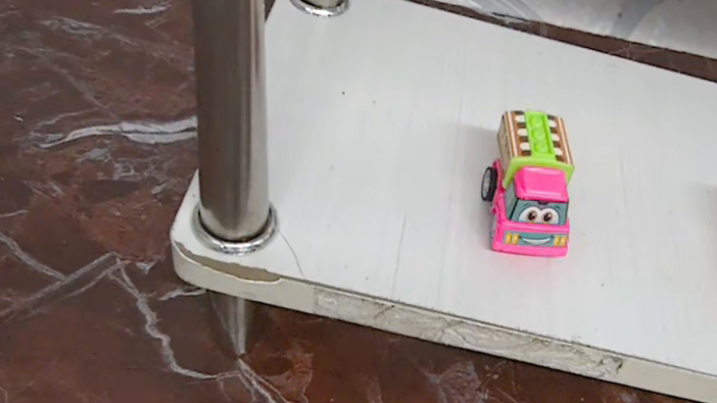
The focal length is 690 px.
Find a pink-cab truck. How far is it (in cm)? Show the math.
Pixel: (525, 183)
Edge pixels: (522, 254), (531, 110)
Apparent size = sqrt((531 - 522)^2 + (254 - 110)^2) = 144 px
Real size ≈ 5.4 cm
Distance from the camera = focal length * real size / apparent size = 690 * 5.4 / 144 = 25.9 cm
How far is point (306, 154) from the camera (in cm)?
28.6
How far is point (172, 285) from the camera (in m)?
0.31
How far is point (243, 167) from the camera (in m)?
0.23
